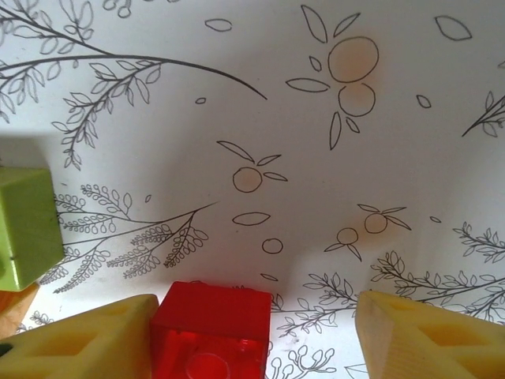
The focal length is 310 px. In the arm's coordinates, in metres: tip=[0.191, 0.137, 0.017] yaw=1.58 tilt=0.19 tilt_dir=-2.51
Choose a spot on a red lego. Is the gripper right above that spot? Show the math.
Red lego: at (211, 332)
Where the gripper would land: (258, 306)
Error right in the picture ≈ -0.011 m
Error up in the picture ≈ 0.000 m
Picture right, in the arm's axes = (cos(yaw), sin(yaw)) = (cos(1.58), sin(1.58)) = (-0.009, 1.000)
Picture up, in the arm's axes = (-sin(yaw), cos(yaw)) = (-1.000, -0.009)
Move = error right × picture right + error up × picture up = -0.011 × (-0.009, 1.000) + 0.000 × (-1.000, -0.009) = (0.000, -0.011) m
Goal = tip + move = (0.191, 0.137) + (0.000, -0.011) = (0.191, 0.126) m
Distance to move = √(0.000² + (-0.011)²) = 0.011 m
Lined up (within 0.02 m)? 0.011 < 0.02, so yes
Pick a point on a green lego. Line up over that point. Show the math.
Green lego: at (28, 225)
Where the gripper would land: (258, 306)
Error right in the picture ≈ -0.068 m
Error up in the picture ≈ 0.026 m
Picture right, in the arm's axes = (cos(yaw), sin(yaw)) = (cos(1.58), sin(1.58)) = (-0.009, 1.000)
Picture up, in the arm's axes = (-sin(yaw), cos(yaw)) = (-1.000, -0.009)
Move = error right × picture right + error up × picture up = -0.068 × (-0.009, 1.000) + 0.026 × (-1.000, -0.009) = (-0.025, -0.068) m
Goal = tip + move = (0.191, 0.137) + (-0.025, -0.068) = (0.166, 0.069) m
Distance to move = √((-0.025)² + (-0.068)²) = 0.072 m
Lined up to begin with (within 0.02 m)? 0.072 ≥ 0.02, so no
